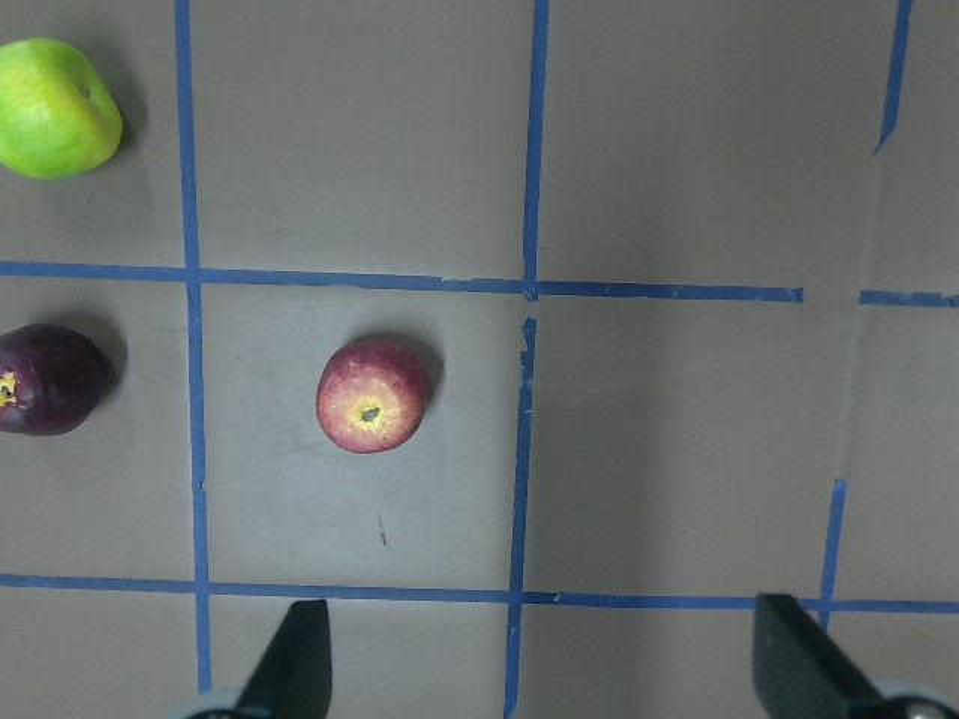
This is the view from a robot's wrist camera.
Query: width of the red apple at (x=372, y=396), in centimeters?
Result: 7.0 cm.
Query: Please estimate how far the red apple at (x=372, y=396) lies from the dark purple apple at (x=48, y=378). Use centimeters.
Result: 20.5 cm.
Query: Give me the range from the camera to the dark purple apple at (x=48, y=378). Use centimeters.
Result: 44.0 cm.
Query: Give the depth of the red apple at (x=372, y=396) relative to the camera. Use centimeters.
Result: 44.5 cm.
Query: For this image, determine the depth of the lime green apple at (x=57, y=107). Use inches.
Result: 16.1 in.
